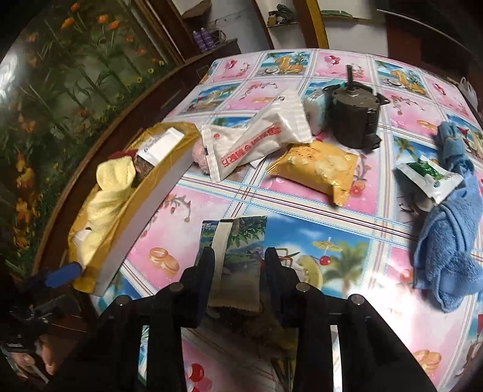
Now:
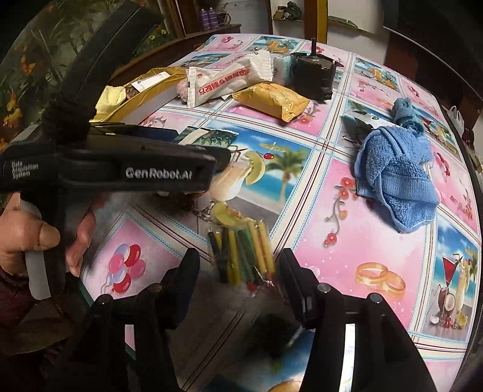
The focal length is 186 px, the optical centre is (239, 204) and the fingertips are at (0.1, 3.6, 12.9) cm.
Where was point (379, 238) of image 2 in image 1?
[427, 326]
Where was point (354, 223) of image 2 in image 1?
[409, 318]
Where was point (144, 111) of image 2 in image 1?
[161, 189]
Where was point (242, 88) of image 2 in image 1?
[274, 152]
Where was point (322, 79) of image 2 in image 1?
[369, 124]
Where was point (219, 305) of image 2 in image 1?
out of view
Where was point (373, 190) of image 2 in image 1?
[430, 284]
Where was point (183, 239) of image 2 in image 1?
[245, 362]
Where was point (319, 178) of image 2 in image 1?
[379, 280]
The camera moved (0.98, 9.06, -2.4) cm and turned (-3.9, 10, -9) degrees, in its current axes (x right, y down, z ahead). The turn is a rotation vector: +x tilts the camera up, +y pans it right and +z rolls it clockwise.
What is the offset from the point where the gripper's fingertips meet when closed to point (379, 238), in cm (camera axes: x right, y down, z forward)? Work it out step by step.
Match in image 1: (427, 326)
Lens distortion: too large to triangulate
Estimated depth ≈ 11.8 cm
Right of the camera ≈ 11.4 cm
Down from the camera ≈ 2.7 cm
Offset = (right, down, depth) - fingertips = (11.4, 2.7, 11.8) - (0.1, 3.6, 12.9) = (11.3, -0.9, -1.1) cm
Between the fingers? no
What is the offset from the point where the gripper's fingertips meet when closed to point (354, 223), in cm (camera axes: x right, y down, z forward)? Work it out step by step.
Match in image 1: (409, 318)
Lens distortion: too large to triangulate
Estimated depth ≈ 12.8 cm
Right of the camera ≈ 9.2 cm
Down from the camera ≈ 1.5 cm
Offset = (right, down, depth) - fingertips = (9.2, 1.5, 12.8) - (0.1, 3.6, 12.9) = (9.1, -2.1, -0.1) cm
Between the fingers? no
